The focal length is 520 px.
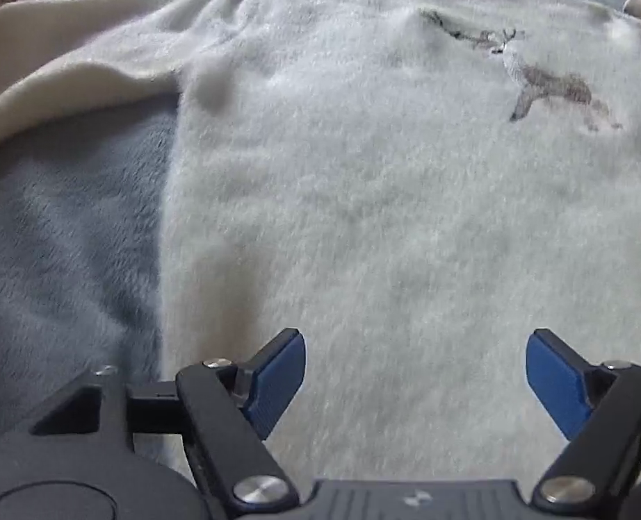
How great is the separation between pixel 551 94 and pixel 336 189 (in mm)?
196

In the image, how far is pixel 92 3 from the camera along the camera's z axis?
0.355 meters

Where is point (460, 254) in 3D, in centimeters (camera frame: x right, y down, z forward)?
(6.3, -0.2, 22.8)

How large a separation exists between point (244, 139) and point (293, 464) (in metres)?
0.173

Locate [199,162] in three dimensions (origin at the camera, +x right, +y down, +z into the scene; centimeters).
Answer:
(-6.2, -4.7, 25.3)

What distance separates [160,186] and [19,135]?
116 millimetres

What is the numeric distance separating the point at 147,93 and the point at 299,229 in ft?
0.499

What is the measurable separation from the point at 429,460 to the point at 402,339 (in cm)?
5.1

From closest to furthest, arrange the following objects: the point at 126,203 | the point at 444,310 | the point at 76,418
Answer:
1. the point at 76,418
2. the point at 444,310
3. the point at 126,203

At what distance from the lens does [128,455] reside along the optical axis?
7.1 centimetres

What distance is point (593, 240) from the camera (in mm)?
236

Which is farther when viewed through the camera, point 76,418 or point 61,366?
point 61,366

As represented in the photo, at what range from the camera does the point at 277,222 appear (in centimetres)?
23.5

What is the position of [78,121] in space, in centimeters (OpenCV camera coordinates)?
(-15.3, -8.1, 28.8)

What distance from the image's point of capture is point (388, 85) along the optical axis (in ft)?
1.047

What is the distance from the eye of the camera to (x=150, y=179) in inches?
9.97

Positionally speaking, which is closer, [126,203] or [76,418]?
[76,418]

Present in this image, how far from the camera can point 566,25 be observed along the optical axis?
43.5 cm

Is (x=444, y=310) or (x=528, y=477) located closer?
(x=528, y=477)

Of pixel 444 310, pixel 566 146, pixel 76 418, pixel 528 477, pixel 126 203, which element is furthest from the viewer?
pixel 566 146

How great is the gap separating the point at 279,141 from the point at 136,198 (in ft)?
0.268

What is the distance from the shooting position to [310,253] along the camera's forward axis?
224 mm

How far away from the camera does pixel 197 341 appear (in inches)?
7.52
